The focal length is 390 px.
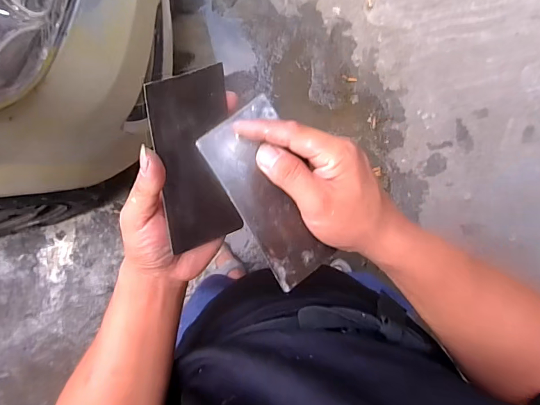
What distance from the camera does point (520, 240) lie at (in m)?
1.36

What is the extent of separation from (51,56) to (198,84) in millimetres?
393

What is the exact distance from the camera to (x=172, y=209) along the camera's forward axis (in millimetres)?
298

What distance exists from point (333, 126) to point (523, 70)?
63.5cm

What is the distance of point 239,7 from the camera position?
1463 mm

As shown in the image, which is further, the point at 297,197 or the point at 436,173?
the point at 436,173

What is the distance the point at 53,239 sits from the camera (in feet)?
4.59

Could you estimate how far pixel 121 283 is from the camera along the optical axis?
12.74 inches

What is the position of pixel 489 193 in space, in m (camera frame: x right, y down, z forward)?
(0.734, -0.032, 1.377)

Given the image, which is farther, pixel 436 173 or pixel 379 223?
pixel 436 173

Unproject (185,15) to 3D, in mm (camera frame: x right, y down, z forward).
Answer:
(-327, -718, 1470)

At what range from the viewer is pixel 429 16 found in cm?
143.8

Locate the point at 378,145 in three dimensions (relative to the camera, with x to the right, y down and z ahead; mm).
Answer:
(392, -210, 1464)

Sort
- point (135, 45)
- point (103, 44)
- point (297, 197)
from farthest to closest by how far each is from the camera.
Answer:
point (135, 45) → point (103, 44) → point (297, 197)

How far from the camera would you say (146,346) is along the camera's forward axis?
327 mm

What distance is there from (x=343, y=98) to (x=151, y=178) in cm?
129.5

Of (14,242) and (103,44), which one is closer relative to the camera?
(103,44)

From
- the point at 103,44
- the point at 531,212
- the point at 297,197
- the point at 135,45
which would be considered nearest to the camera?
the point at 297,197

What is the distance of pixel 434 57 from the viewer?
1434mm

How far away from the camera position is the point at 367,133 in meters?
1.46

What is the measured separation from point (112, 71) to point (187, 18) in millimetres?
953

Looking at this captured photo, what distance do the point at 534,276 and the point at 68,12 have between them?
1.50m

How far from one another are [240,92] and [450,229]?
885mm
